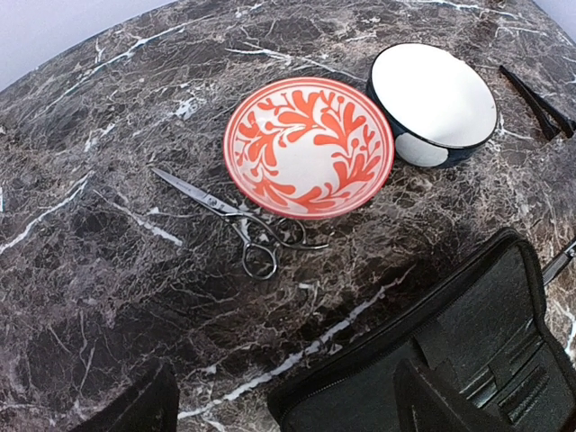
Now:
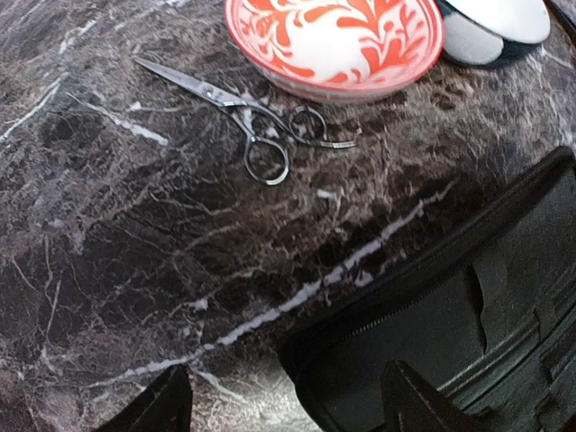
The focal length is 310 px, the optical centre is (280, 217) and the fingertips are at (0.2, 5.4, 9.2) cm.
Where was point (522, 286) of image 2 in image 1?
[470, 348]
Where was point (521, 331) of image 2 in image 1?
[477, 383]
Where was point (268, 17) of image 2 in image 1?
[258, 141]
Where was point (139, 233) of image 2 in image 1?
[162, 314]
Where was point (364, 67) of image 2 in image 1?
[335, 181]
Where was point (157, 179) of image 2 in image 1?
[174, 273]
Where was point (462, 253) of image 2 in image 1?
[413, 324]
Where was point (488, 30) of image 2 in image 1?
[433, 144]
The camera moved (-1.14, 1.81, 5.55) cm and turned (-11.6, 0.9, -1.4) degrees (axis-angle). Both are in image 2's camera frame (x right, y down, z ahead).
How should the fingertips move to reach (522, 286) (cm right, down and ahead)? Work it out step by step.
Match in image 1: (470, 348)
Lens distortion: too large to triangulate
Depth by eye ~ 14.3 cm
Right of the camera ~ 14.5 cm
Down from the camera ~ 4.2 cm
From the fingertips = (right, down, depth) - fingertips = (14.5, 4.2, 14.3) - (0.2, 5.4, 9.2) = (14.3, -1.2, 5.1) cm
Between the fingers? no
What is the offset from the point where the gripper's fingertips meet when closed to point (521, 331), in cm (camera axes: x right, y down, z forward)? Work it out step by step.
Match in image 1: (477, 383)
Lens distortion: too large to triangulate
Depth by eye ~ 14.9 cm
Right of the camera ~ 15.7 cm
Down from the camera ~ 7.4 cm
From the fingertips = (right, down, depth) - fingertips = (15.7, 7.4, 14.9) - (0.2, 5.4, 9.2) = (15.5, 2.0, 5.7) cm
Between the fingers? no
